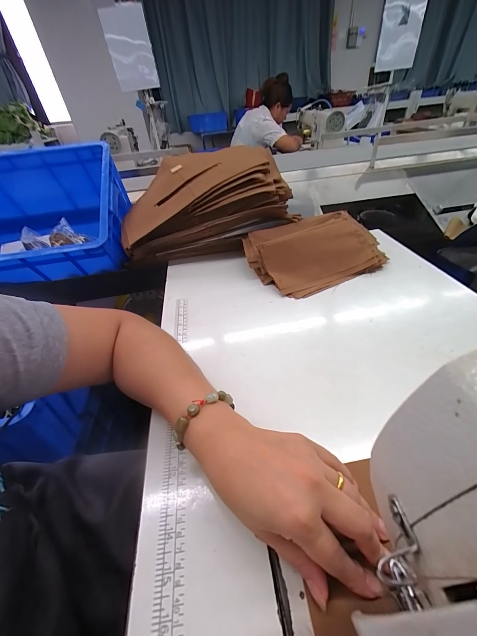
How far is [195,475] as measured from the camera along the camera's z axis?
0.261 meters

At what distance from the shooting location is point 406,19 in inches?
52.78

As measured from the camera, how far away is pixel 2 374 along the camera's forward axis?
228 mm

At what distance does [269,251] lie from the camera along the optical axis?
505mm

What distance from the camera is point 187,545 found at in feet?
0.720

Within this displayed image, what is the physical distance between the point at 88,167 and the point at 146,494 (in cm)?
80.7

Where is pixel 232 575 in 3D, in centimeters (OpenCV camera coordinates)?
(-0.5, 20.4, 20.4)

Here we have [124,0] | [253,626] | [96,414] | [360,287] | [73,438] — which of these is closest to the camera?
[253,626]

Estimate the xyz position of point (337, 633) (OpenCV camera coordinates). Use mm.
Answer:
(68, 216, 176)

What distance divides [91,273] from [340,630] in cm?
69.0

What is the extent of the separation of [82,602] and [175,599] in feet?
0.673

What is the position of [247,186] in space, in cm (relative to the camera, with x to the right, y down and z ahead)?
(1.8, -27.5, 53.8)

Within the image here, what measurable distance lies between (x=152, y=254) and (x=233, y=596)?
1.814 feet

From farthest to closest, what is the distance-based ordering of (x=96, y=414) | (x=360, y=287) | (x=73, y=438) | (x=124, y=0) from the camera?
(x=124, y=0)
(x=96, y=414)
(x=73, y=438)
(x=360, y=287)

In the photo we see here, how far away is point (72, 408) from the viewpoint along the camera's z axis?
2.118 feet

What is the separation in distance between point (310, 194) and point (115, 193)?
608mm

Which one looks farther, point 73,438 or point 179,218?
point 73,438

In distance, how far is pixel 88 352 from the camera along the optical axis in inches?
11.40

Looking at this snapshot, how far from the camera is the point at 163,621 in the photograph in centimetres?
18.8

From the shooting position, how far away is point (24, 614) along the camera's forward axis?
0.867 feet

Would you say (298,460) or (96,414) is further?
(96,414)

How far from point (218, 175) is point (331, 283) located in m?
0.332
